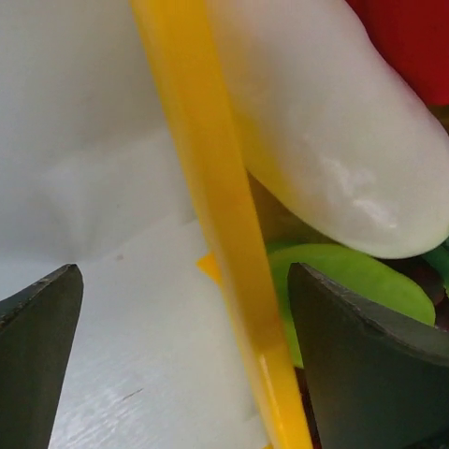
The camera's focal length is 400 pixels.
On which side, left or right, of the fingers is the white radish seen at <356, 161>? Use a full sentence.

The white radish seen at <356, 161> lies to the gripper's right.

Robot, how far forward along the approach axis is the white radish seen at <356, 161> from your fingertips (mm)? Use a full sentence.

In the pointing direction, the distance still to close between the jaws and the white radish seen at <356, 161> is 13mm.

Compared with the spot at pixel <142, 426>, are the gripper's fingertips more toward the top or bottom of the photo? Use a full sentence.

The gripper's fingertips are nearer the top of the photo than the spot at pixel <142, 426>.

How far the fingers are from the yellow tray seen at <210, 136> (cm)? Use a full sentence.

The separation between the fingertips and the yellow tray seen at <210, 136> measures 6.7cm.

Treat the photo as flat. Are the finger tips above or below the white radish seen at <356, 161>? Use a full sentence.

In the photo, the finger tips are below the white radish seen at <356, 161>.

